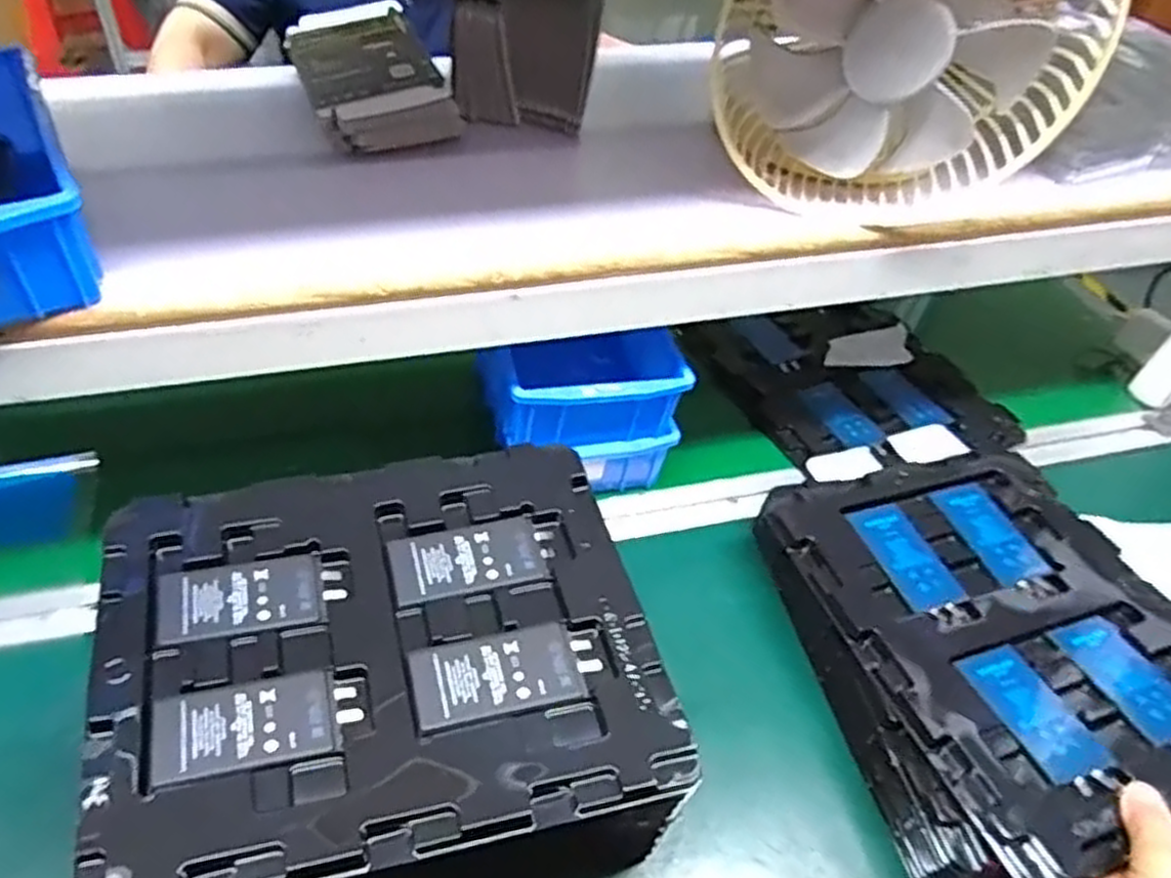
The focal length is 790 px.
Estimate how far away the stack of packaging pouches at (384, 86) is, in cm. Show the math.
Edge pixels: (339, 10), (407, 149)
True size ≈ 11.1 cm
Size in pixels = √((407 − 339)² + (149 − 10)²) = 155 px
Distance from the camera = focal length × true size ÷ size in pixels = 790 × 11.1 ÷ 155 = 56.6 cm
